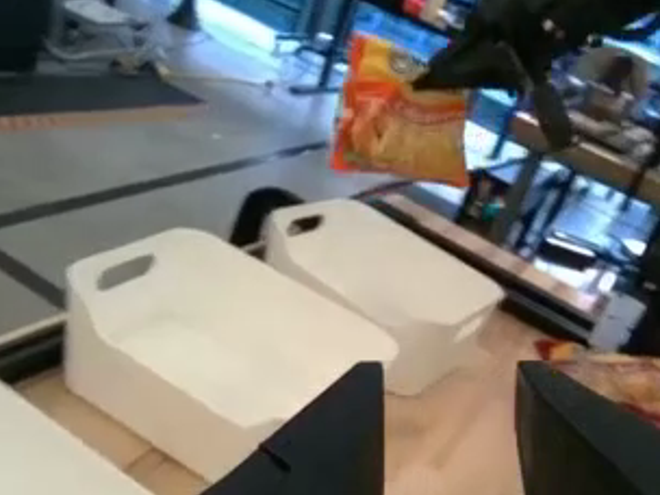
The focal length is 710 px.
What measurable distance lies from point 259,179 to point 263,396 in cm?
283.5

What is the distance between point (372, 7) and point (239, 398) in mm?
4180

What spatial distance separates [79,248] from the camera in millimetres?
2267

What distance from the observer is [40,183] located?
2.573m

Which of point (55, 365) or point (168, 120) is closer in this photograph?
point (55, 365)

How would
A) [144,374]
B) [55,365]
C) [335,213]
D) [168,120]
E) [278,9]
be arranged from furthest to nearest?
[278,9]
[168,120]
[335,213]
[55,365]
[144,374]

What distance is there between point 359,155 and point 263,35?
4.348 metres

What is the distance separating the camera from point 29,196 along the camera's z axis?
8.094 feet

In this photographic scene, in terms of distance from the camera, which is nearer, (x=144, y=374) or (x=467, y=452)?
(x=144, y=374)

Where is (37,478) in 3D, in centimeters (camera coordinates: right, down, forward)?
(-14.0, 11.2, 34.6)

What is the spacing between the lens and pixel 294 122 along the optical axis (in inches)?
170.91

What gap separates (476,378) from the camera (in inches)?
25.85

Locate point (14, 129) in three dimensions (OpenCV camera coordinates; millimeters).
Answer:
(-1258, -472, 2930)

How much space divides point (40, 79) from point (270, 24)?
1.625 m

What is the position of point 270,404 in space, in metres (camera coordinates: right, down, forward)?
(-0.042, 0.114, 0.511)

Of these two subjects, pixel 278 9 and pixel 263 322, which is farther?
pixel 278 9

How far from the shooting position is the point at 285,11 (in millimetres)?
4591

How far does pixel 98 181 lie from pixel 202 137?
884 millimetres

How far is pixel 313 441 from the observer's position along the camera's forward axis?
7.6 centimetres

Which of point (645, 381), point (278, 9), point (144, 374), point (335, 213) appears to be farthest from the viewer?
point (278, 9)

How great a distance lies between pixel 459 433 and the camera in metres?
0.567

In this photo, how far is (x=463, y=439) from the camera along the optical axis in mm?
563

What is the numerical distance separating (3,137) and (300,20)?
7.527ft
